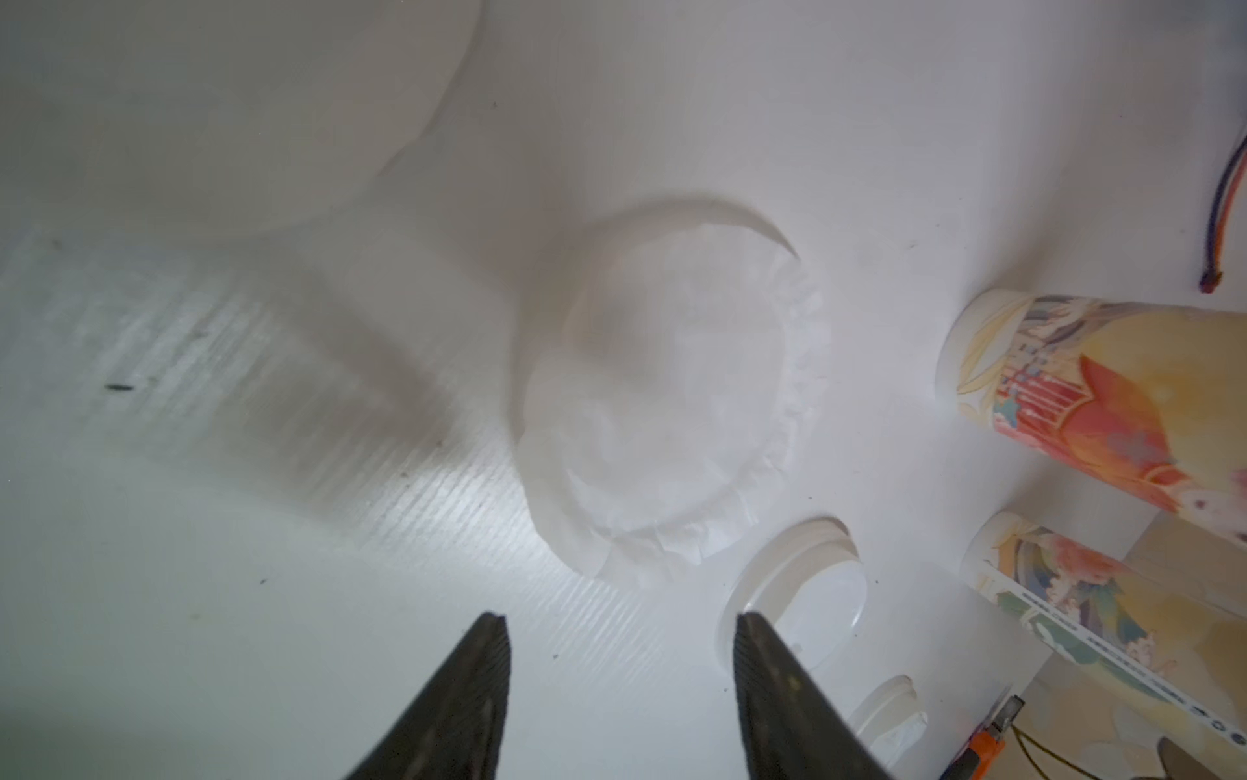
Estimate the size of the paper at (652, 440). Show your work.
True span ≈ 12.2 cm
Opposite edges: (595, 577), (743, 227)
Span in pixels = √((743 − 595)² + (577 − 227)²) = 380 px
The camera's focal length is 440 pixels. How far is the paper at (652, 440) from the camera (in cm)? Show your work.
Depth = focal length × true span ÷ span in pixels = 440 × 12.2 ÷ 380 = 14.1 cm
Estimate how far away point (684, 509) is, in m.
0.165
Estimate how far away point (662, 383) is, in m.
0.143
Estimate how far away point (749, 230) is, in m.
0.137
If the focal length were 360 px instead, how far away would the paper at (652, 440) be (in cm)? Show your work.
Depth = focal length × true span ÷ span in pixels = 360 × 12.2 ÷ 380 = 11.6 cm
